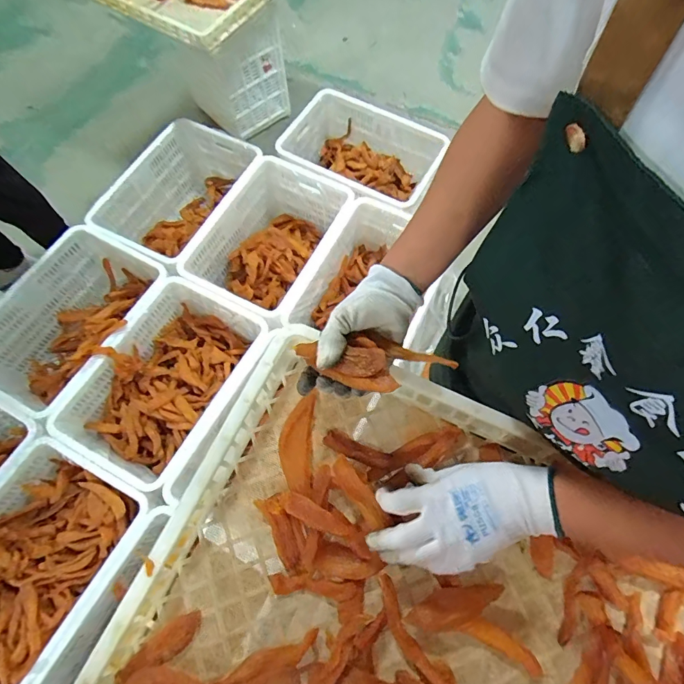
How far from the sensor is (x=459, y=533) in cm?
34.7

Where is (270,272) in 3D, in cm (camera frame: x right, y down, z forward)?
(-24.2, -23.6, 138.1)

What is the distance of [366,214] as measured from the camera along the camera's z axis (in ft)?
4.28

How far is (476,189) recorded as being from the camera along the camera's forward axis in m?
0.39

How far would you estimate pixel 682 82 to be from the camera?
166 mm

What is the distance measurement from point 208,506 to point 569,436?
361 mm

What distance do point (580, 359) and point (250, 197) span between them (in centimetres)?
129.3

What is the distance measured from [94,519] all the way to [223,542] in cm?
76.7

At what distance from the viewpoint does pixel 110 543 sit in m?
0.95

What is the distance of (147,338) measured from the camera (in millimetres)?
1237

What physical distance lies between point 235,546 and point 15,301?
129.0cm

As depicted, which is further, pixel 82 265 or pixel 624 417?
pixel 82 265

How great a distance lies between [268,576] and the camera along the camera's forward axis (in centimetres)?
39.7

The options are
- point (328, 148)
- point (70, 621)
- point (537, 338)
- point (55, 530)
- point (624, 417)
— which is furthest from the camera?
point (328, 148)

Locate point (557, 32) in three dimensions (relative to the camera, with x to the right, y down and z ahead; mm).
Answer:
(128, -183, 241)

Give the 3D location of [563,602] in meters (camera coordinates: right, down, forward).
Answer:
(0.236, 0.277, 0.397)

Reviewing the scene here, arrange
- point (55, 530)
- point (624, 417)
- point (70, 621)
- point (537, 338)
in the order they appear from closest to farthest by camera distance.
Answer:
point (624, 417), point (537, 338), point (70, 621), point (55, 530)

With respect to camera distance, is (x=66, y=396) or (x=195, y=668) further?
(x=66, y=396)

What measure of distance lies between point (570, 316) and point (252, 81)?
1.75 m

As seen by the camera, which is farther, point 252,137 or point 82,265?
point 252,137

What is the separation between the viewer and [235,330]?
1.27 metres

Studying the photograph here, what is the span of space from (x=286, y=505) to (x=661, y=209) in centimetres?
38.2

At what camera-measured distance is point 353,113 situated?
150.4 cm
